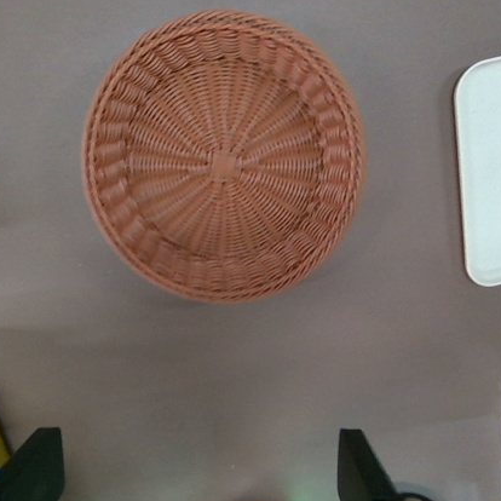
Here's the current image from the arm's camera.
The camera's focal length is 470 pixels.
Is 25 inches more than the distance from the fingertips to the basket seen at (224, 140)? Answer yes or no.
Yes
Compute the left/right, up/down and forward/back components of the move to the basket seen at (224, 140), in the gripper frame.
0.1 inches to the left, 5.9 inches up, 15.1 inches forward
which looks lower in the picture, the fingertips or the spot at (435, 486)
The spot at (435, 486)
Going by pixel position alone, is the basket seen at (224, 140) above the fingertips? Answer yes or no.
Yes
